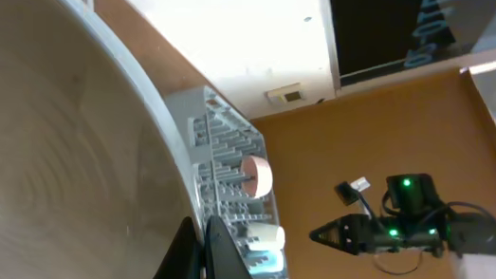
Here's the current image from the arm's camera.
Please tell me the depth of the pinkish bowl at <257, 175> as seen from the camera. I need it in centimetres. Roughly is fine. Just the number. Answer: 79
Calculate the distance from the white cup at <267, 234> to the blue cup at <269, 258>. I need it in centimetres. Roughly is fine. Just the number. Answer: 7
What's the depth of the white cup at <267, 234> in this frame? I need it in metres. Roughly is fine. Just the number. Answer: 0.79
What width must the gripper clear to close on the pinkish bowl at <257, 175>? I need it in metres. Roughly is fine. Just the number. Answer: 0.07
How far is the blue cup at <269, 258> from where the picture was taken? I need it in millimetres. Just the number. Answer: 815
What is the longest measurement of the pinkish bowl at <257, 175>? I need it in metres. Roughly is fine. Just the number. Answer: 0.10
